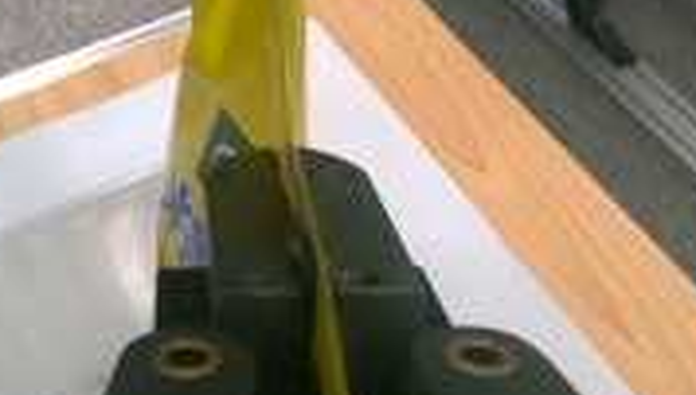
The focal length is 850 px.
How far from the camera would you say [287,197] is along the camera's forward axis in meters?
0.097

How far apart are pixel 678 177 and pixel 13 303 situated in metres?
1.107

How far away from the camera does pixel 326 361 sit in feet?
0.264

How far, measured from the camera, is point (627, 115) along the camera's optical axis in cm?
127.6

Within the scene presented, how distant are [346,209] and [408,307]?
0.057 feet

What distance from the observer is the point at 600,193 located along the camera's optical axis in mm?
395

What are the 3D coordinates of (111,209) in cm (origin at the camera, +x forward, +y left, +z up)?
(25.1, 7.2, -0.4)

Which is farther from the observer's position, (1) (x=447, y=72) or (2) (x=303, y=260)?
(1) (x=447, y=72)

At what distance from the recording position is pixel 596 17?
1.317m

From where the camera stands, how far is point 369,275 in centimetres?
8.1

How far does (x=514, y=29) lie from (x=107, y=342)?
3.826 ft

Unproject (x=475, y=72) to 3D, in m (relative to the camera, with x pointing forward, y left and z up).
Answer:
(0.433, -0.061, 0.062)

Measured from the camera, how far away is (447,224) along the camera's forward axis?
1.170 ft

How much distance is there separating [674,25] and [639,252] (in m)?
1.100

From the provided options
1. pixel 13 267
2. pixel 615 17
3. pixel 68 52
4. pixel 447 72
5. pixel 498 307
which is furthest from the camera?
pixel 615 17

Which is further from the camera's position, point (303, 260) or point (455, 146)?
point (455, 146)

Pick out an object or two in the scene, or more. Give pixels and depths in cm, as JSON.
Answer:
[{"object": "thin pouch", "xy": [240, 72], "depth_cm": 12.2}]

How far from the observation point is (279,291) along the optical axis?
0.080 metres
